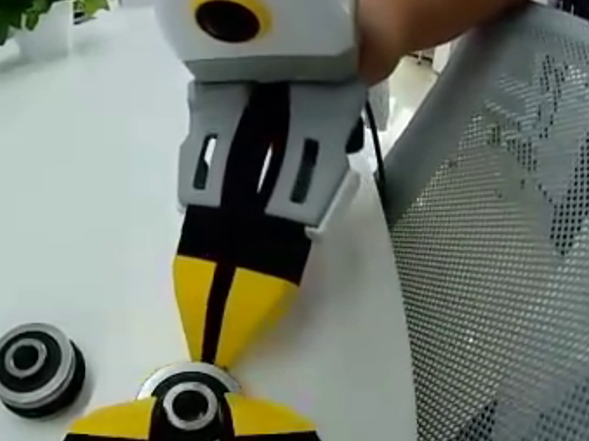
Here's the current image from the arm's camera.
How much distance separates the camera from the wheel at (188, 410)?
11.5 centimetres.
camera to the spot at pixel (47, 6) distance pls
52.9 centimetres.
Determine the distance from the spot at pixel (106, 56) to the wheel at (188, 410).
67.3 centimetres.
The spot at pixel (106, 56) is how far from the camera?
57.7 centimetres.
Is the spot at pixel (363, 18) in front of the spot at pixel (289, 141), as seen from the camera? Answer yes or no.
No.
What distance is the spot at pixel (442, 4) from the camera at?
19.9 centimetres.
Which is the closer of the two, the spot at pixel (339, 51) or the spot at pixel (350, 289)?
The spot at pixel (339, 51).
Estimate the distance that separates the spot at pixel (47, 6) and the spot at pixel (339, 51).
74.7 centimetres.
